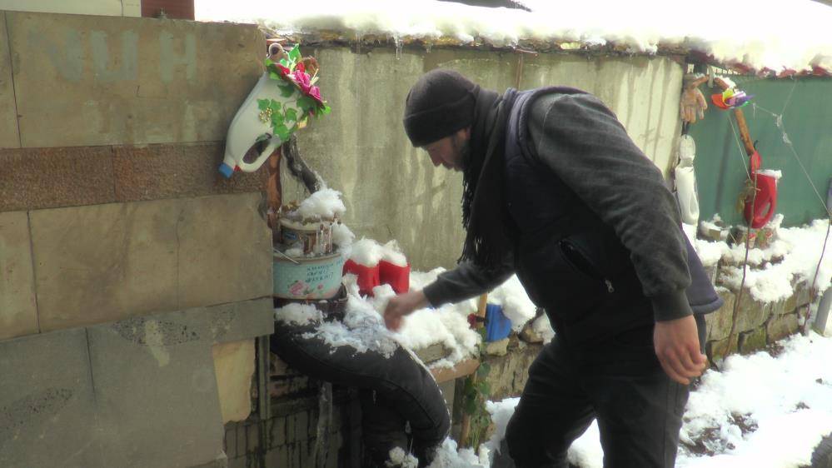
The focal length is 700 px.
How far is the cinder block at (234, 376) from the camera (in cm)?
318.0
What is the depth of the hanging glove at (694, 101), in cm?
551.6
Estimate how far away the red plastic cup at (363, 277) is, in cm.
385.4
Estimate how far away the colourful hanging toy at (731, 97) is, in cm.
550.4
